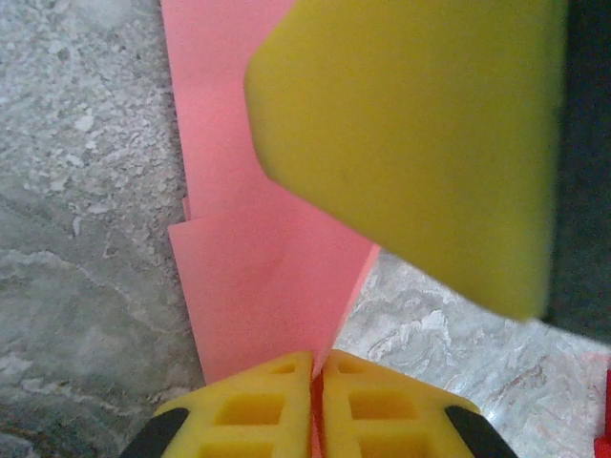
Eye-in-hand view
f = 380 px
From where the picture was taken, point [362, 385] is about 7.1 cm away.
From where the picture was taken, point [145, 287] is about 8.2 cm away.
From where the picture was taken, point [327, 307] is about 9.7 cm away.
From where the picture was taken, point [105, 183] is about 7.8 cm away.
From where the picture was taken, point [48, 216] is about 7.2 cm away.
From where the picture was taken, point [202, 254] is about 8.8 cm away.
